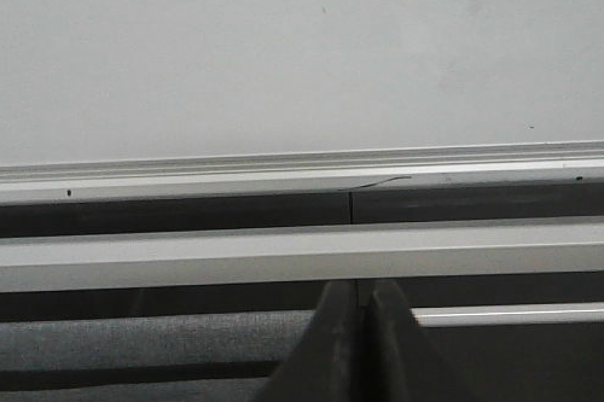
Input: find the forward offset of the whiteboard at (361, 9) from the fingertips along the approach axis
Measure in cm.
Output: 13.2
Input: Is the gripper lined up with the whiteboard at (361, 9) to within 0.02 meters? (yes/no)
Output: no
